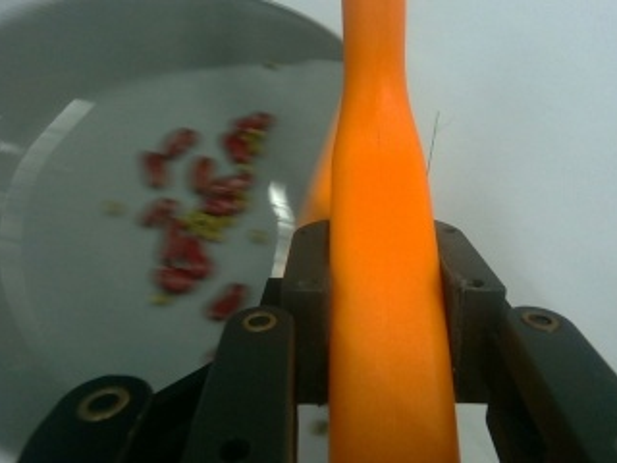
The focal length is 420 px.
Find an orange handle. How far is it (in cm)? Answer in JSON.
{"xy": [392, 425], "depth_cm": 7.0}
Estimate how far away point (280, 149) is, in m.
0.177
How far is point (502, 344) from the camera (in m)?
0.072
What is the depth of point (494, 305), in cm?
7.6
